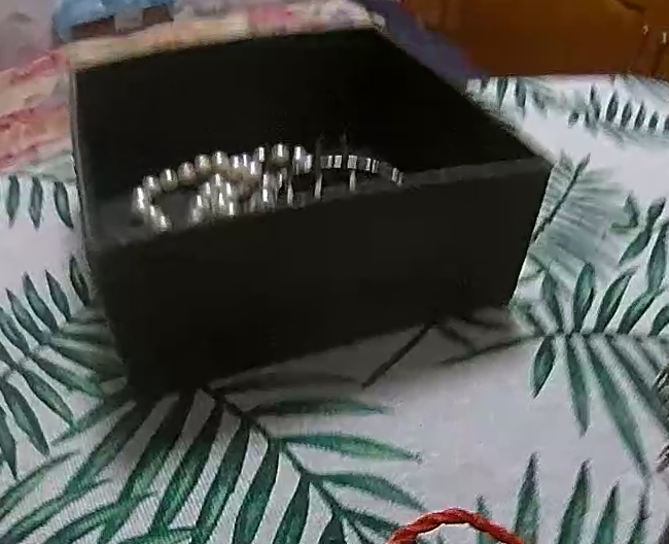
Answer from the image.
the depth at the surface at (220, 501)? ~5.9 in.
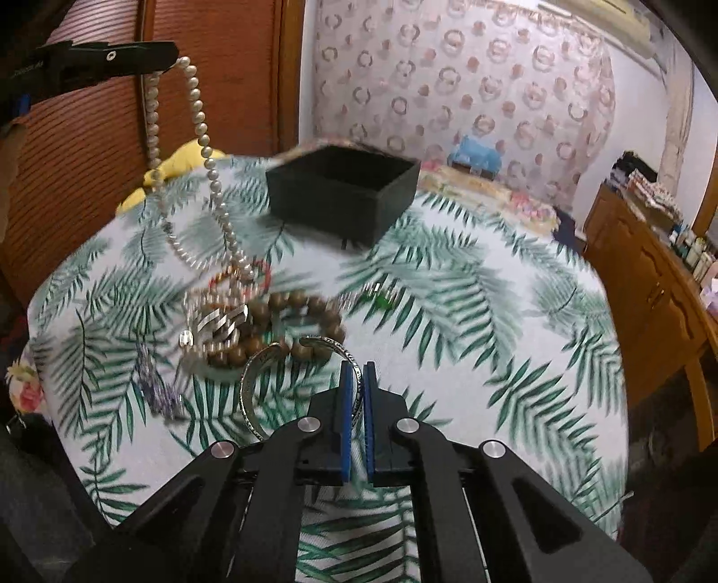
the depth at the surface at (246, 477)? ~2.4 in.
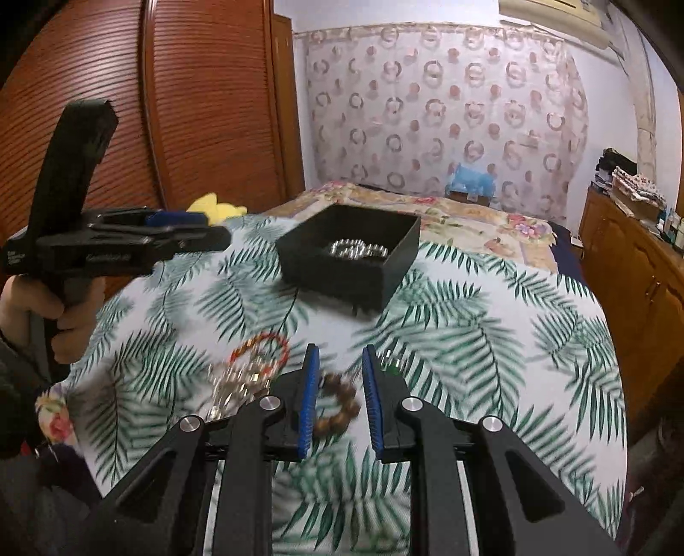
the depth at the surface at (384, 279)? ~9.3 in.
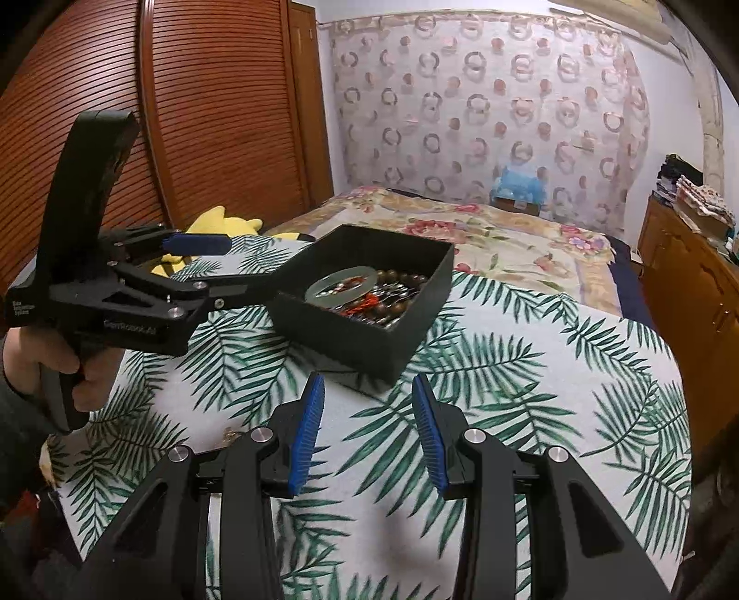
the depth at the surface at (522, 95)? ~48.1 in.
